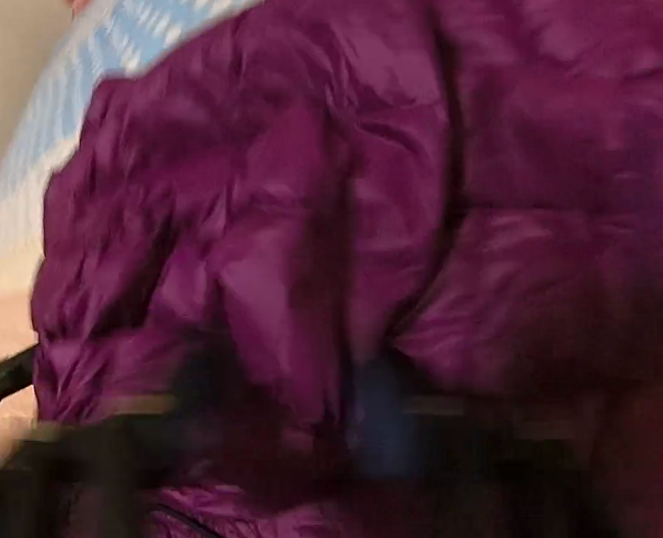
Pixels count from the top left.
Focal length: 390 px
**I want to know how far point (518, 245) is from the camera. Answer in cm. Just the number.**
12.0

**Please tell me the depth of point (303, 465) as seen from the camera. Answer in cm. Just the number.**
10.0

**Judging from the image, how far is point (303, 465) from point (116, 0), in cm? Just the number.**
87.3

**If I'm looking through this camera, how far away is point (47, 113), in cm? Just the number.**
54.2

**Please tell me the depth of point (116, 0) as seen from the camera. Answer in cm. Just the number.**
55.5

